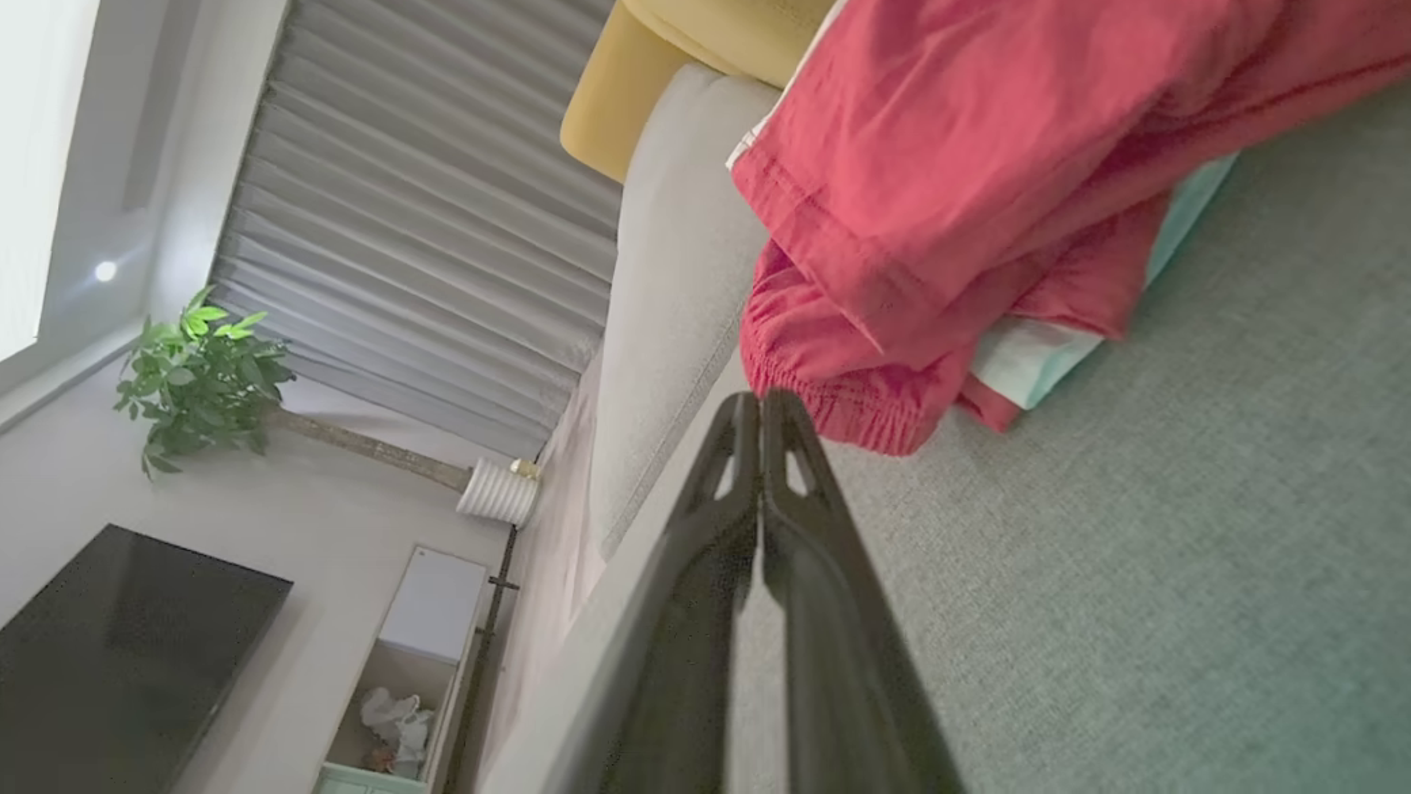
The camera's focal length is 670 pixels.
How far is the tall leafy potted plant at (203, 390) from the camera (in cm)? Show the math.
True span ≈ 67.0 cm
Opposite edges: (185, 308), (216, 445)
Apparent span = √((216 − 185)² + (445 − 308)²) = 140 px
Depth = focal length × true span / apparent span = 670 × 67.0 / 140 = 320.6 cm
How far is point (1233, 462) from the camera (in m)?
0.138
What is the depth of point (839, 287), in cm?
16.0
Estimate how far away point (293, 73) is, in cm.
329.8
